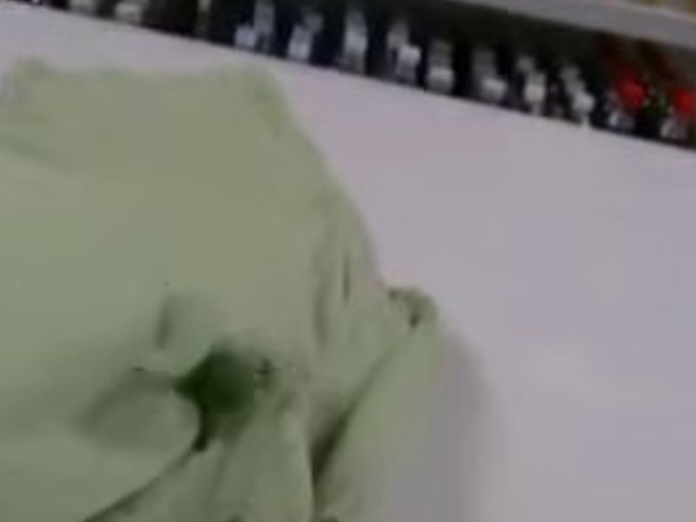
### does the spot at pixel [684, 250] exceed 800 mm in distance from the camera
No.

### Given the spot at pixel [199, 385] and the spot at pixel [647, 202], return the one closer to the camera. Answer in a sentence.
Comparing how far the spot at pixel [199, 385] and the spot at pixel [647, 202] are from the camera, the nearer is the spot at pixel [199, 385].

### Out of the spot at pixel [546, 353] and the spot at pixel [43, 515], which is closer in? Answer in a sentence.
Measured from the camera, the closer of the spot at pixel [546, 353] and the spot at pixel [43, 515] is the spot at pixel [43, 515].

### Estimate depth: the spot at pixel [586, 210]. Answer in a sentence.
The spot at pixel [586, 210] lies at roughly 550 mm from the camera.

